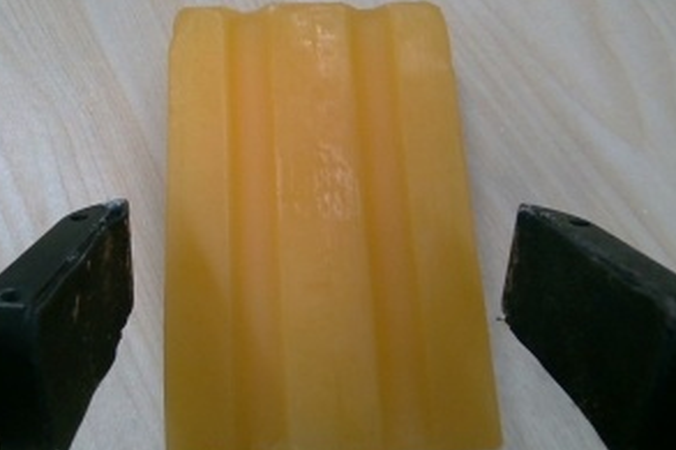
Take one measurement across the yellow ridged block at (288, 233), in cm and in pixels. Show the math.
True size: about 7.0 cm
Edges: (168, 237), (475, 227)
Size in pixels = sqrt((475 - 168)^2 + (237 - 227)^2) = 307 px
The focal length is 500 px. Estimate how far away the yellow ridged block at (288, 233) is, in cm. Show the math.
Distance = focal length * true size / size in pixels = 500 * 7.0 / 307 = 11.4 cm
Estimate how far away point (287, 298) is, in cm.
11.1
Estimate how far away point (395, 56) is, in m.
0.126
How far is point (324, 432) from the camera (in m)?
0.105
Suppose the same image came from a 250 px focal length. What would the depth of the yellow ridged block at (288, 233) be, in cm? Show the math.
Distance = focal length * true size / size in pixels = 250 * 7.0 / 307 = 5.7 cm
